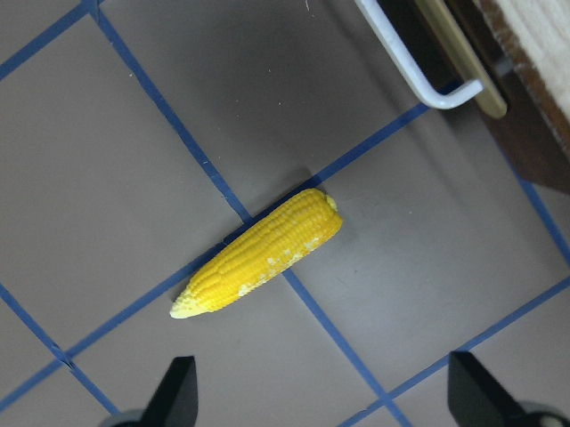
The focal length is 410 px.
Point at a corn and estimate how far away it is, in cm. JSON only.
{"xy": [305, 221], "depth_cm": 35.1}
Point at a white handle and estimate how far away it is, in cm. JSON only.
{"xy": [438, 102], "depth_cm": 23.9}
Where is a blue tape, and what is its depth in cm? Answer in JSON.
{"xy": [74, 13], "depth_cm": 35.6}
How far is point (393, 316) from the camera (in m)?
0.42
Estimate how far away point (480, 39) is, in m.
0.21
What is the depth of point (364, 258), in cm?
41.0
